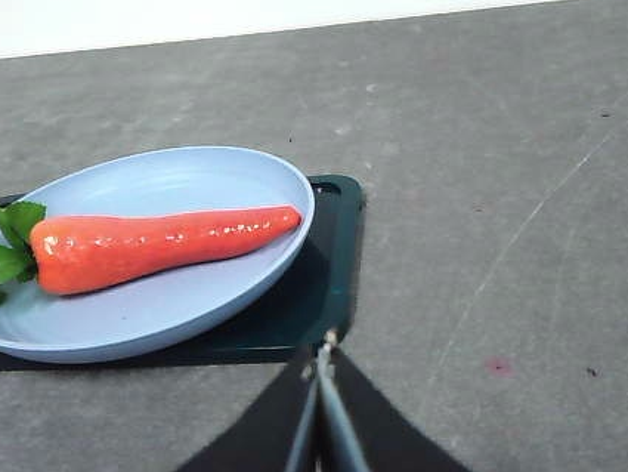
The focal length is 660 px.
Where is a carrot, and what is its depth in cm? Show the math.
Pixel: (86, 252)
Opposite edges: (35, 256), (262, 245)
Apparent span = sqrt((262 - 35)**2 + (256 - 245)**2) = 227 px
Real span ~ 11.5 cm
Distance from the camera = focal length * real span / apparent span = 660 * 11.5 / 227 = 33.4 cm
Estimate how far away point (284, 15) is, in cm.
74.4
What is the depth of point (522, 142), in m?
0.45
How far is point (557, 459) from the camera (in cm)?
24.3
